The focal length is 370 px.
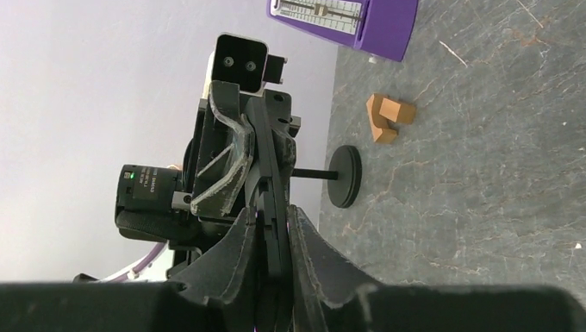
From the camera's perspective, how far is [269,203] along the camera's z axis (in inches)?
5.74

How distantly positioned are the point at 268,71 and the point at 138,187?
144 mm

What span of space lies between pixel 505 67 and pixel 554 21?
55mm

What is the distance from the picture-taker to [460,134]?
41.9 cm

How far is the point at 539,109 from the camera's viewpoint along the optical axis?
33.0cm

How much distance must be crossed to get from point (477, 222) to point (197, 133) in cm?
28.9

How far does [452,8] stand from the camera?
1.491ft

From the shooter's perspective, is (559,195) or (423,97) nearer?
(559,195)

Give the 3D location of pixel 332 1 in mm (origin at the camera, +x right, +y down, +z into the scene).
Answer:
(54, -230, 525)

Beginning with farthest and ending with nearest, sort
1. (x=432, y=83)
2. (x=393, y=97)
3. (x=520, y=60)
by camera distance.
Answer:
(x=393, y=97), (x=432, y=83), (x=520, y=60)

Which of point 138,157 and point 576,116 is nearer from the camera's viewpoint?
point 576,116

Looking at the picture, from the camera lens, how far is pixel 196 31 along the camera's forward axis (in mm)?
761

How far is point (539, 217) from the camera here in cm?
31.8

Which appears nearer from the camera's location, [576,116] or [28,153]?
[576,116]

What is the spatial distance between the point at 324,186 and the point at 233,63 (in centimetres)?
52.4

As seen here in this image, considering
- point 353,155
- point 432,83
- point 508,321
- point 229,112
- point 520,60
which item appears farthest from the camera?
point 353,155

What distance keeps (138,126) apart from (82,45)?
0.608 feet

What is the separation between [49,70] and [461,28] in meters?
0.71

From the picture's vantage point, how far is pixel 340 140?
0.73 m

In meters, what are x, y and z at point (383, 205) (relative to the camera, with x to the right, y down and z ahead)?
(0.133, 0.058, 0.553)

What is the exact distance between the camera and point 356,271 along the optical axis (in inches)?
3.31

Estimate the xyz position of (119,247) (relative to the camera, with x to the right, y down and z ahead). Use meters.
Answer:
(-0.353, 0.164, 0.736)

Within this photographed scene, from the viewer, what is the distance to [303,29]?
21.42 inches
